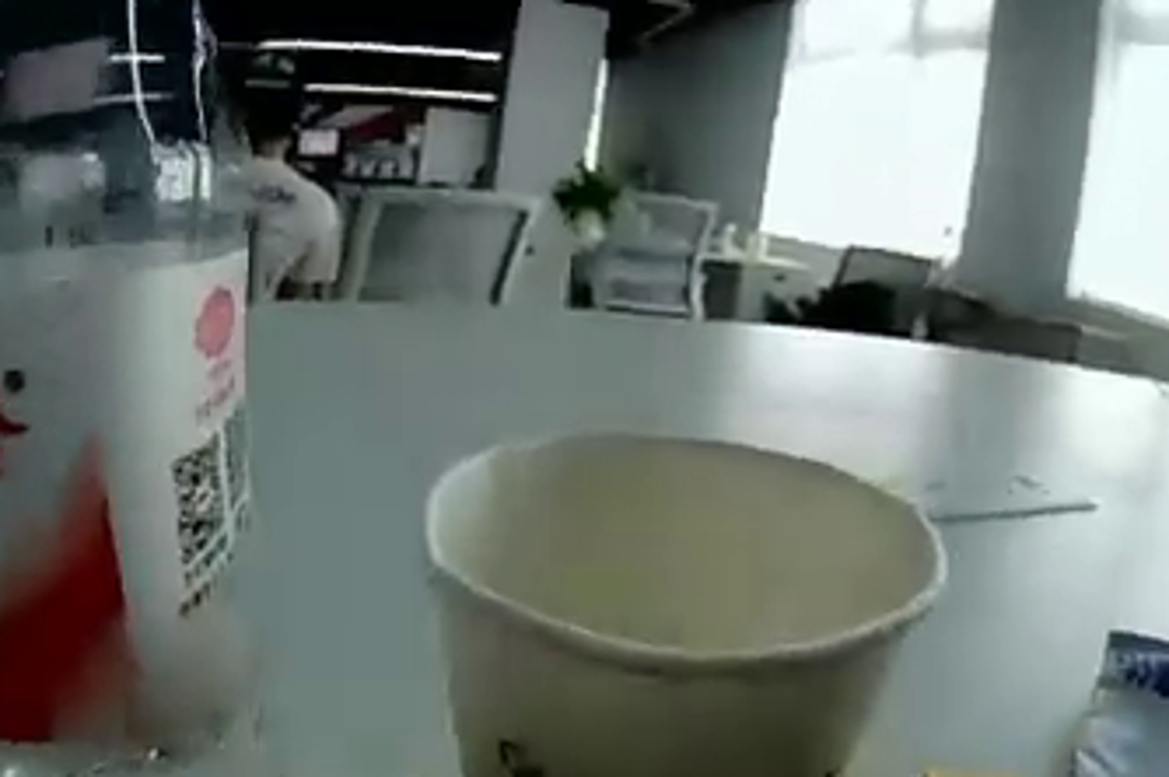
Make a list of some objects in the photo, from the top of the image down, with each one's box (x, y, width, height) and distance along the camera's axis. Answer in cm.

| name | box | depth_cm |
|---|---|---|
| green potted plant | [553, 161, 77, 91] | 330.4 |
| office chair | [336, 189, 203, 115] | 144.9 |
| office chair | [588, 192, 130, 126] | 306.6 |

